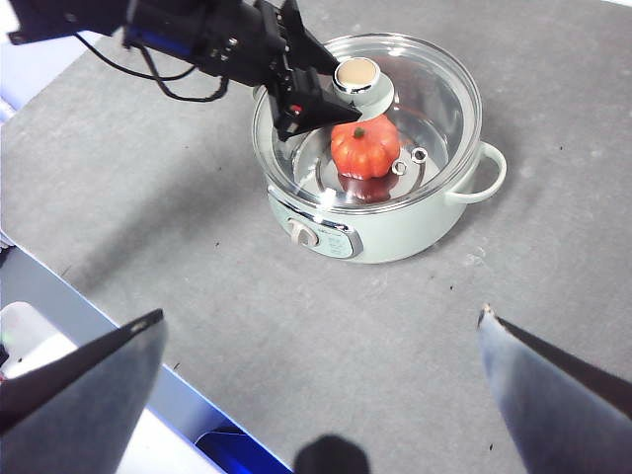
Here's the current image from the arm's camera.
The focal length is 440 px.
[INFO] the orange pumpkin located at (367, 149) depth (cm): 48.3
